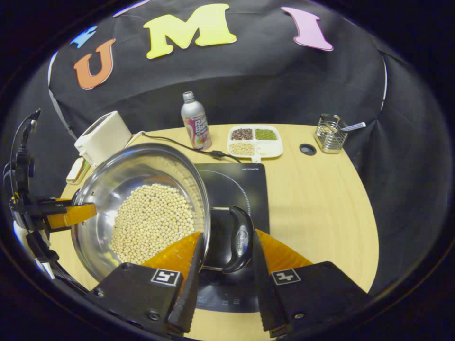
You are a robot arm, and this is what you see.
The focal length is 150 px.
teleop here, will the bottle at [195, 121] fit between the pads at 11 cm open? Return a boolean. true
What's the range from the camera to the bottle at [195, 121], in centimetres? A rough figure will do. roughly 37 cm
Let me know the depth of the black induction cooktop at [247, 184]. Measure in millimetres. roughly 290 mm
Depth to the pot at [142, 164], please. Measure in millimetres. roughly 222 mm
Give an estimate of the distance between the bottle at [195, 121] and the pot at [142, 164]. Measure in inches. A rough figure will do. roughly 8 in
